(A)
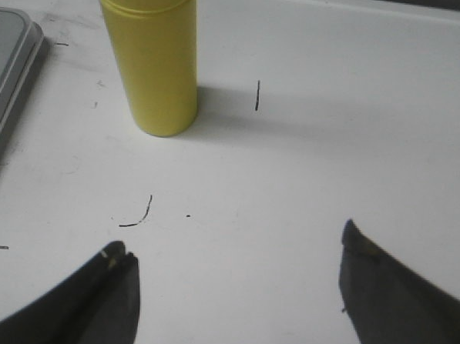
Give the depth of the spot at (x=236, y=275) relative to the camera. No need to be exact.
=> approx. 30 cm
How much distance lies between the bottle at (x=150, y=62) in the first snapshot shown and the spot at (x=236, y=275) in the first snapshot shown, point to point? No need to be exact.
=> approx. 18 cm
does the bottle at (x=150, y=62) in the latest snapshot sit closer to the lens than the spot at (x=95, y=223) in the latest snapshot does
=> yes
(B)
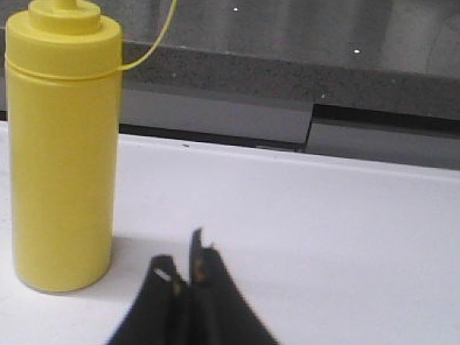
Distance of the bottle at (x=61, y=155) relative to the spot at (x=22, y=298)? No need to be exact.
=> approx. 10 cm
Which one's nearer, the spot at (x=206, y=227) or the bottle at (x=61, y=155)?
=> the bottle at (x=61, y=155)
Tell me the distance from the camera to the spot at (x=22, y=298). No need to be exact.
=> approx. 35 cm
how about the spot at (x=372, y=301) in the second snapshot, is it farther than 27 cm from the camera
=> yes
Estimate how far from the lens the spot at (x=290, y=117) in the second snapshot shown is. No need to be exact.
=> approx. 56 cm
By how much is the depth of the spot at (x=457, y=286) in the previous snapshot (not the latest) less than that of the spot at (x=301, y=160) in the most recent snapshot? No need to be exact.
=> 24 cm
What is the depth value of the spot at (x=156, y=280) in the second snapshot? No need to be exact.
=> approx. 10 cm
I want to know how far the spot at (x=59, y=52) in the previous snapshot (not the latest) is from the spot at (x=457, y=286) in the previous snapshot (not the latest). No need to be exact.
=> approx. 43 cm
